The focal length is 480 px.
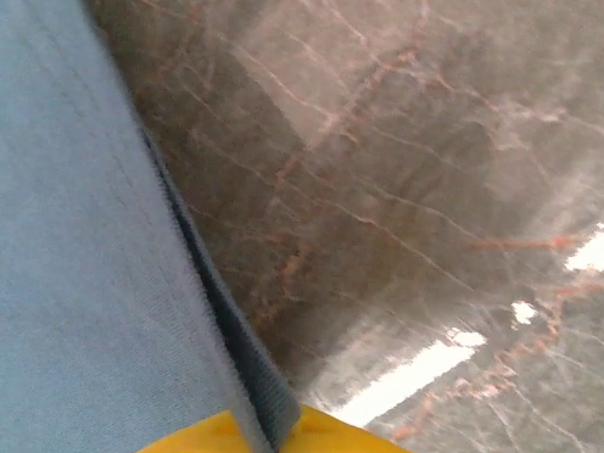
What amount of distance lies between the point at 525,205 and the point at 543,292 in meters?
0.020

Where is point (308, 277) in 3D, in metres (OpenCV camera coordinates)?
(0.002, 0.012, 0.115)

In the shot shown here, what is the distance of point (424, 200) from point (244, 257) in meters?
0.045

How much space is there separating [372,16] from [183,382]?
100 mm

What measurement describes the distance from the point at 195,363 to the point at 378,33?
0.295ft

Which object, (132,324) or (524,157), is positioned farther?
(132,324)

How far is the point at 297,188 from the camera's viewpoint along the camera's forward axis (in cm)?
11.0

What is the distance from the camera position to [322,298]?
0.380ft

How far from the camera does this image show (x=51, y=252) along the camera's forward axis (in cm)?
12.3

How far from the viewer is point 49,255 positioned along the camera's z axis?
0.404ft

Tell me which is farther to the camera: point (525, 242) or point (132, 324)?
point (132, 324)

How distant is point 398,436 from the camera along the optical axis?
12.1cm

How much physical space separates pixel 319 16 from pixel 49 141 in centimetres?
7.1

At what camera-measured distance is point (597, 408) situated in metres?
0.108

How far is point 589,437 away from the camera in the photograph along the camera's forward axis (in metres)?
0.110

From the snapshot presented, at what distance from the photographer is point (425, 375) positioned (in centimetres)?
11.5

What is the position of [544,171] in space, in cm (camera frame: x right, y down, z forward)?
(4.9, -1.1, 9.8)

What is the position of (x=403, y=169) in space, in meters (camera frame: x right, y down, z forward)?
(0.022, -0.012, 0.104)

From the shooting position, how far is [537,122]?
0.097 meters

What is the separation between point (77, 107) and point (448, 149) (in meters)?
0.086
